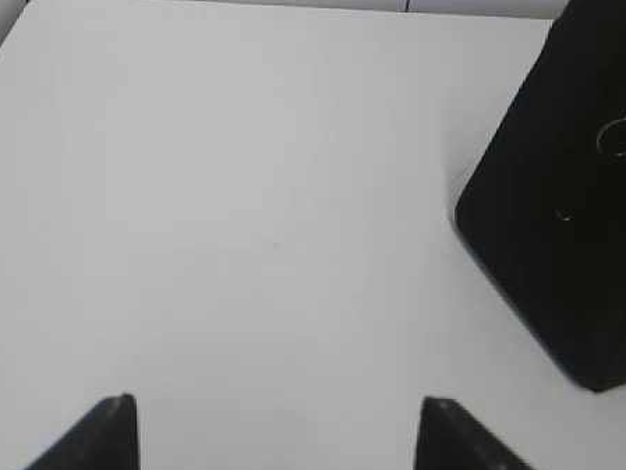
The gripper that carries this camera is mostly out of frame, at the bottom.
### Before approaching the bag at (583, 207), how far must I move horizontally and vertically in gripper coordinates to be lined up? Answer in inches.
It's 6.4 inches right and 1.0 inches down.

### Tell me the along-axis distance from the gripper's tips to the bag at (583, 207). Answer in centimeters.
About 25.0 centimeters.

